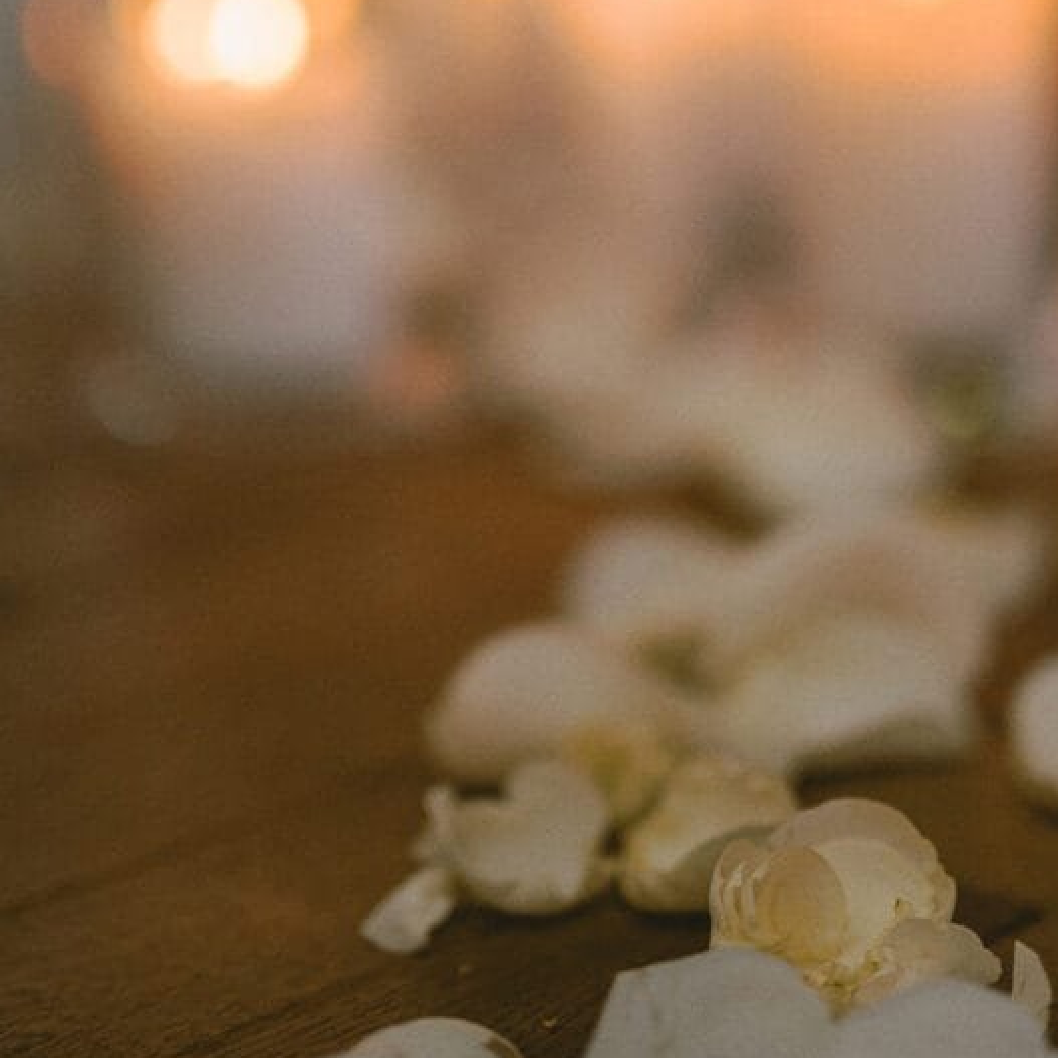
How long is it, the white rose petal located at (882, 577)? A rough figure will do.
The physical length of the white rose petal located at (882, 577) comes to roughly 5 cm.
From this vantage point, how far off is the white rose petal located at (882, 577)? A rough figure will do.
In this image, the depth of the white rose petal located at (882, 577) is roughly 54 cm.
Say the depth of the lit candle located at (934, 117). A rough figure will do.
The lit candle located at (934, 117) lies at roughly 66 cm from the camera.
